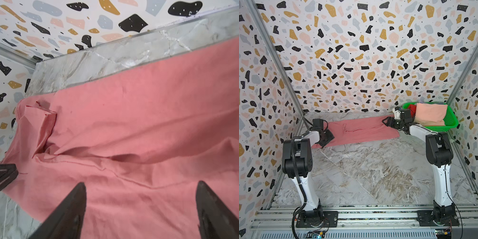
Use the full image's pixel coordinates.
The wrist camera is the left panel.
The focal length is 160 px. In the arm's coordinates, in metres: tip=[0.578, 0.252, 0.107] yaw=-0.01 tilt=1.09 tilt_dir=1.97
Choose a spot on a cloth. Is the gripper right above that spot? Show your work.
Cloth: pixel (188, 118)
Spot straight below the gripper: (191, 188)
Error right in the picture ≈ 0.007 m
Error up in the picture ≈ 0.063 m
Picture right, in the arm's axes = (cos(yaw), sin(yaw)) = (cos(-0.01), sin(-0.01)) = (1.000, -0.010)
Picture up, in the arm's axes = (-sin(yaw), cos(yaw)) = (0.010, 1.000)
Move = error right · picture right + error up · picture up = 0.007 · (1.000, -0.010) + 0.063 · (0.010, 1.000) = (0.008, 0.063) m
Target = tip + move = (0.578, 0.252) + (0.008, 0.063) = (0.586, 0.315) m
Length of the move = √(0.008² + 0.063²) = 0.064 m
Lined up (within 0.02 m)? 0.064 ≥ 0.02, so no
